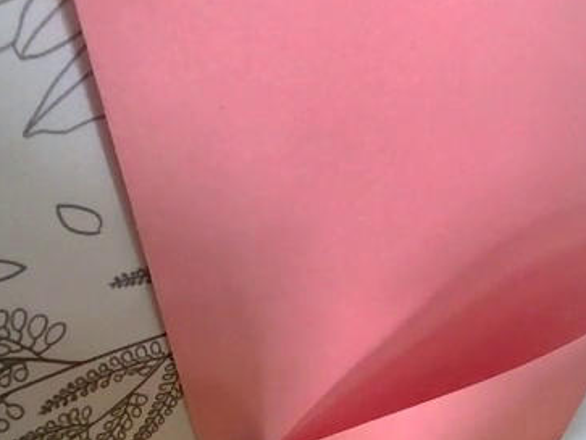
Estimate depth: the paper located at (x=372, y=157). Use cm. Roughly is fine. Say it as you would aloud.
Nine centimetres
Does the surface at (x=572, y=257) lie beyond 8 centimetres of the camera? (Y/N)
Y
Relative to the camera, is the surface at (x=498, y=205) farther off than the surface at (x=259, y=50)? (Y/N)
Y
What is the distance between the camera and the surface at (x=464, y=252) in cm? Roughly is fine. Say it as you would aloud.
Eleven centimetres
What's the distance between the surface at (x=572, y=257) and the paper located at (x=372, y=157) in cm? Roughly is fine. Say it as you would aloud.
Seven centimetres
